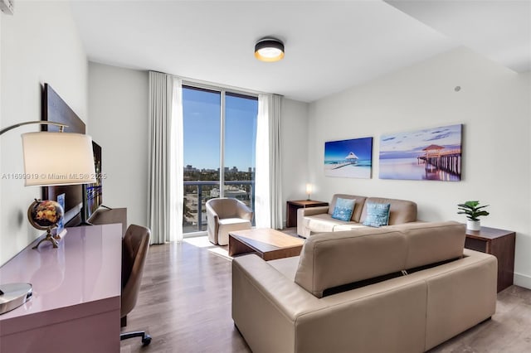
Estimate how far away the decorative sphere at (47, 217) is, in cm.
137.7
